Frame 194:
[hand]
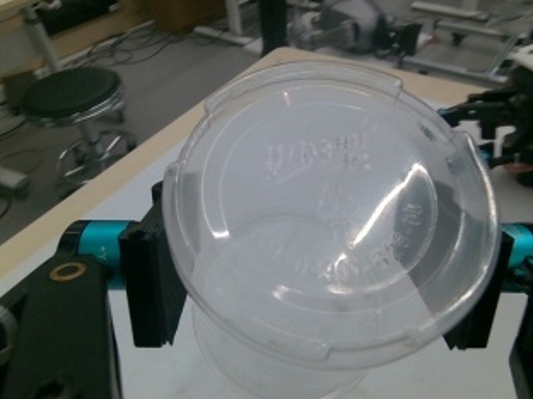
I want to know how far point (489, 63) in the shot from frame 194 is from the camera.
From the lens, point (489, 63) in the shot from frame 194 is about 6.7 ft away.
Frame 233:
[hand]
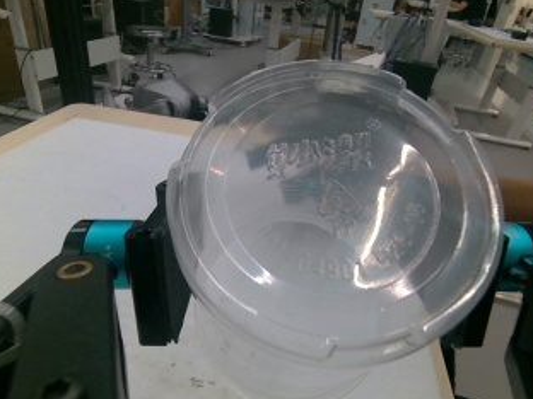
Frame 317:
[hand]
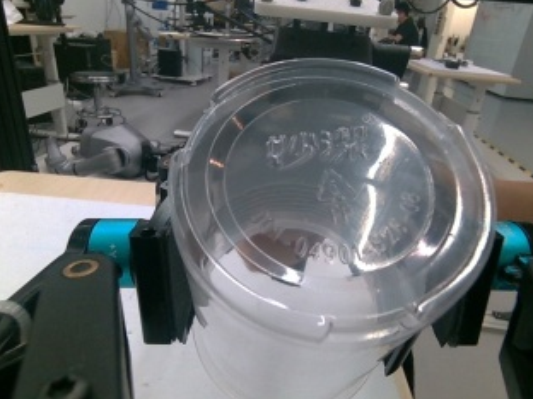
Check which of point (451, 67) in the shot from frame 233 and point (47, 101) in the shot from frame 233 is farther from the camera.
Of the two, point (451, 67) in the shot from frame 233 and point (47, 101) in the shot from frame 233, the farther is point (451, 67) in the shot from frame 233.
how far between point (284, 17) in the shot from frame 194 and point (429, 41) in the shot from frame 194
The distance separating point (284, 17) in the shot from frame 194 and point (429, 41) in the shot from frame 194 is roughly 4.2 ft.
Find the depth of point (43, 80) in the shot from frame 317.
The distance from the camera to point (43, 80) in the shot from frame 317 is 8.2 ft.
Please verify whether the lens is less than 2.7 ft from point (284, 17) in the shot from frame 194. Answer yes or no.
no
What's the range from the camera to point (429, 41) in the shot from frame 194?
The camera depth at point (429, 41) in the shot from frame 194 is 7.5 ft.
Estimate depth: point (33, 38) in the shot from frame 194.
Seen from the camera, point (33, 38) in the shot from frame 194 lies at a depth of 5.3 ft.
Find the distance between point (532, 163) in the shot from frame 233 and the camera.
Relative to the camera, point (532, 163) in the shot from frame 233 sits at a depth of 8.3 ft.
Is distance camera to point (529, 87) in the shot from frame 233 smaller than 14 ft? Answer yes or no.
yes
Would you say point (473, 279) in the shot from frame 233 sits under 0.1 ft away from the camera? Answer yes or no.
no
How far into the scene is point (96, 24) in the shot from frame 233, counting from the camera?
The estimated depth of point (96, 24) in the shot from frame 233 from the camera is 8.6 ft.
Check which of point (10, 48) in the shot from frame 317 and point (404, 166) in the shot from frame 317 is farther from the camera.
When point (10, 48) in the shot from frame 317 and point (404, 166) in the shot from frame 317 are compared by camera distance, the farther is point (10, 48) in the shot from frame 317.
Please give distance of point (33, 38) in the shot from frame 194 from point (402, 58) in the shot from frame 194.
The direct distance between point (33, 38) in the shot from frame 194 and point (402, 58) in the shot from frame 194 works out to 6.1 ft.
